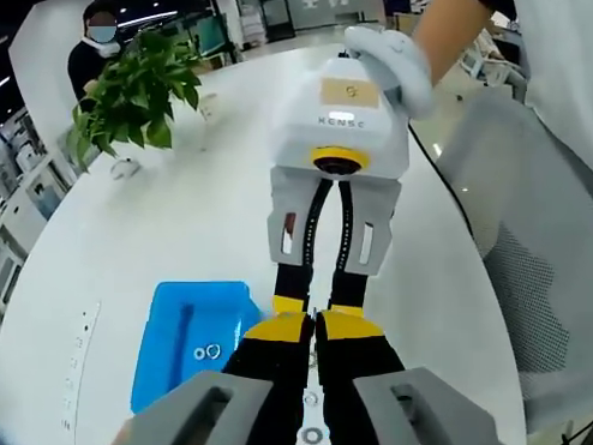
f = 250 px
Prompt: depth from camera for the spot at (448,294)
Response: 23.7 centimeters

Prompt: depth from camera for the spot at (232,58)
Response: 151.7 centimeters

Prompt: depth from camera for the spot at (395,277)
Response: 27.0 centimeters

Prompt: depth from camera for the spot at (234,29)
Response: 490.2 centimeters

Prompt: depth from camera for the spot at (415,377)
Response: 5.5 centimeters

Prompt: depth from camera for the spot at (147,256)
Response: 38.0 centimeters

